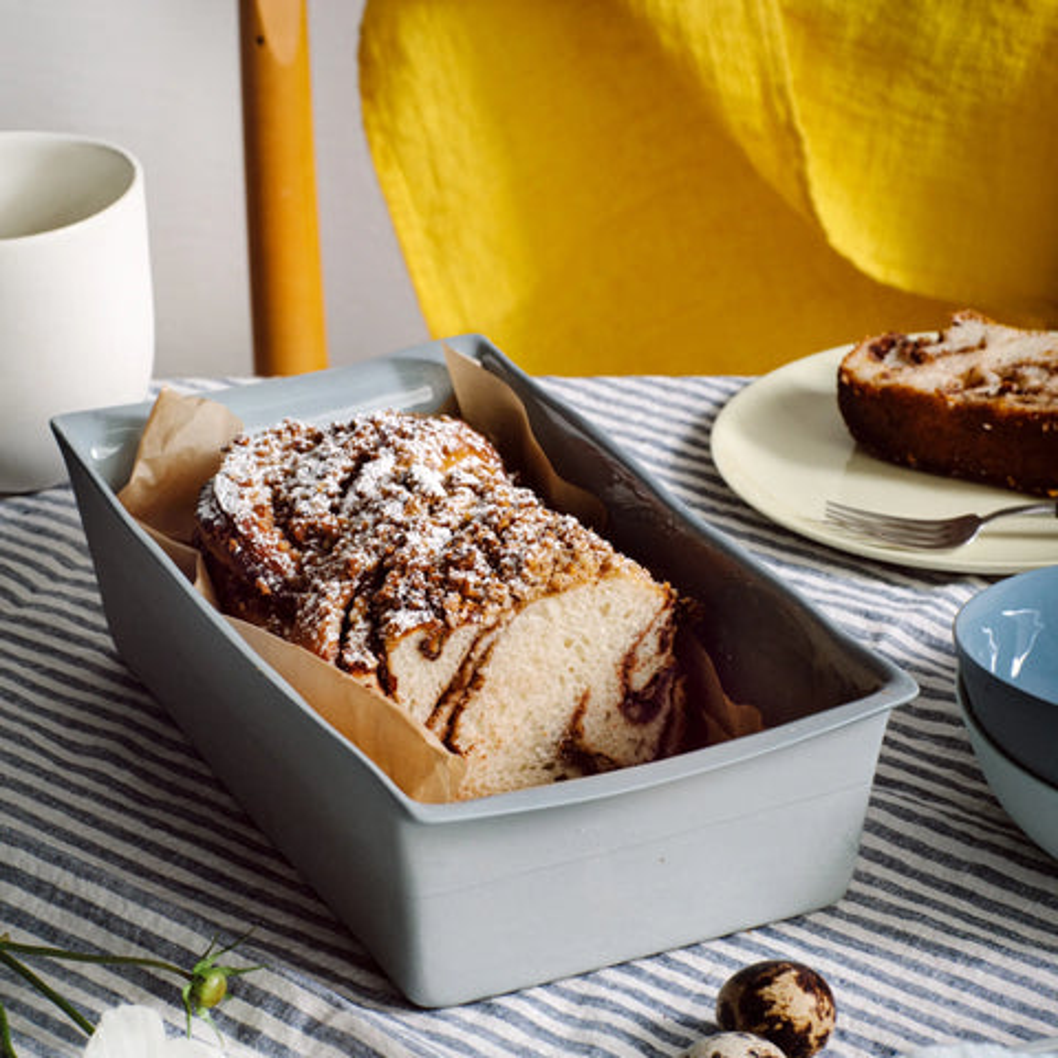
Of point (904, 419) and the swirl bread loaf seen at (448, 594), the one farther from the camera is point (904, 419).
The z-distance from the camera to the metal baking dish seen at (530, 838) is 22.1 inches.
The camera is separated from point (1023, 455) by 32.4 inches.
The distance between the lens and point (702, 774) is 22.3 inches.
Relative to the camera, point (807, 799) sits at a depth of 23.2 inches.
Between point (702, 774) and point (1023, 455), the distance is 11.9 inches.
